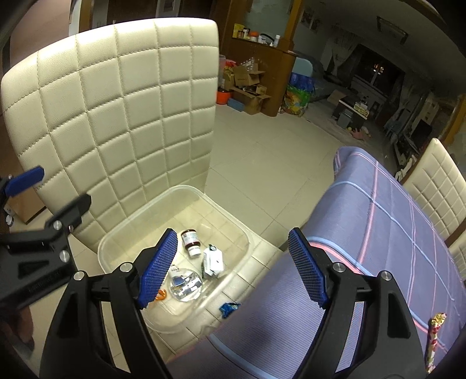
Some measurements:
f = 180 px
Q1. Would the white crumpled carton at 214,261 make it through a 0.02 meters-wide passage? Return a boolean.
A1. false

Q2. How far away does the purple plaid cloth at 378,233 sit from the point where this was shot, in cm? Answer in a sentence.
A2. From the viewpoint of this photo, the purple plaid cloth at 378,233 is 22.0 centimeters away.

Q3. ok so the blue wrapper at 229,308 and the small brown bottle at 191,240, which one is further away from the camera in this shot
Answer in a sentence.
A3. Ranking the blue wrapper at 229,308 and the small brown bottle at 191,240 by depth, the farther comes out as the small brown bottle.

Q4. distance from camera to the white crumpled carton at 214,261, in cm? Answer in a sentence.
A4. Along the camera's viewing axis, the white crumpled carton at 214,261 is 35.0 centimeters out.

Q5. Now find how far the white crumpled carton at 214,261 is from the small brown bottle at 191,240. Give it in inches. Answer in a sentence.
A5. Going straight from the small brown bottle at 191,240 to the white crumpled carton at 214,261 covers 4.3 inches.

